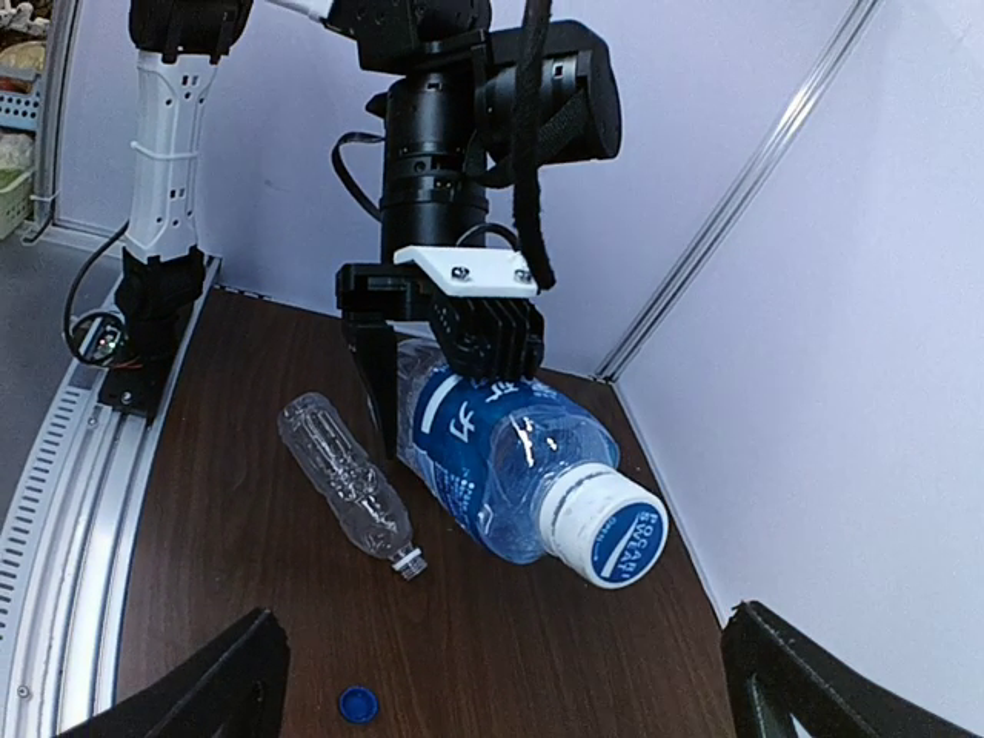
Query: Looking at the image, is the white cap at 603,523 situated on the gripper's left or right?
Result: right
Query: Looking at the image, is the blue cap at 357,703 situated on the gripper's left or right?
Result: left
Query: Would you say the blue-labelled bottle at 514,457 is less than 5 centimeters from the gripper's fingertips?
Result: no
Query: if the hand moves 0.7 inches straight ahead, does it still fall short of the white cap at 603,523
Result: yes
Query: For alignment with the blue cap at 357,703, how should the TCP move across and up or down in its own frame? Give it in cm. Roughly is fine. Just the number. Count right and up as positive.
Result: [-12, -31]
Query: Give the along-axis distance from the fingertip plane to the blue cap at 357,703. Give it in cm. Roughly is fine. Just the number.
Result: 15
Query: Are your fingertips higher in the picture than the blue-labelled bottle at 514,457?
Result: no
